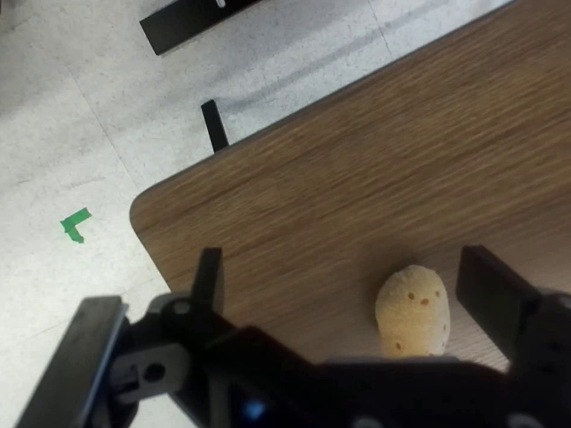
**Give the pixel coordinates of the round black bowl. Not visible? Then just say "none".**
none

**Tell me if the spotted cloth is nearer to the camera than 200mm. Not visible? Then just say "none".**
none

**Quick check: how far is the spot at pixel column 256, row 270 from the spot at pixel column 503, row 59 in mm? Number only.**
182

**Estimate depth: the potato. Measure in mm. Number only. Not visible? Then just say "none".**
242

